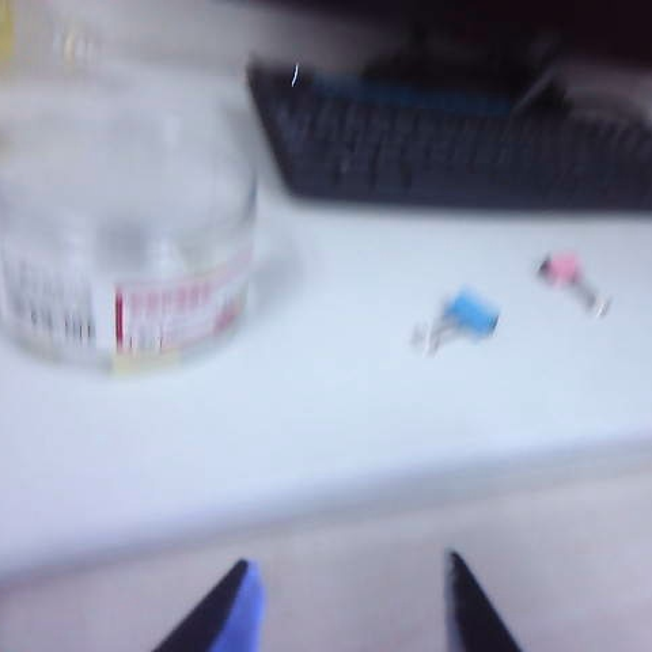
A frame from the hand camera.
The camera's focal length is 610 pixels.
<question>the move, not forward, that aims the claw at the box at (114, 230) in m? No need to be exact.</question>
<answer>left 0.09 m, then up 0.01 m</answer>
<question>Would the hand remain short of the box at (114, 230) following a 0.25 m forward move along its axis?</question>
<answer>no</answer>
